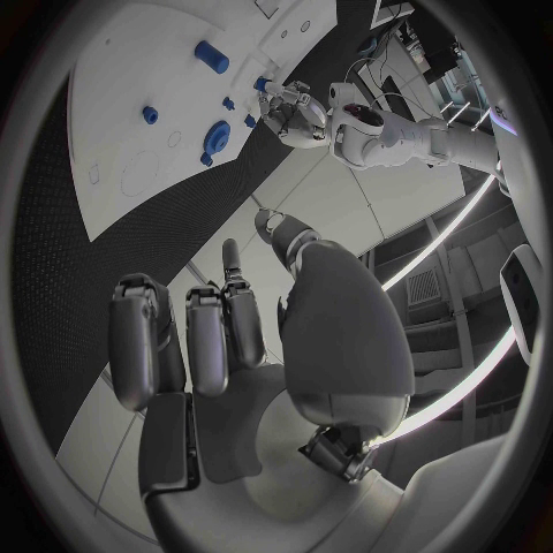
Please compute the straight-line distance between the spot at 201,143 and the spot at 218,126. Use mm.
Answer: around 40 millimetres
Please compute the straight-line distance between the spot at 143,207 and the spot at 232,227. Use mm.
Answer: around 988 millimetres
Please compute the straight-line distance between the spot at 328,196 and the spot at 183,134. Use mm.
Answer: around 1386 millimetres
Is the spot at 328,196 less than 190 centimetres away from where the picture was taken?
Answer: yep
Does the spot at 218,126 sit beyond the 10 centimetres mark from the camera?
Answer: yep
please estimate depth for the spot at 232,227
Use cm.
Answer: around 116.9 centimetres
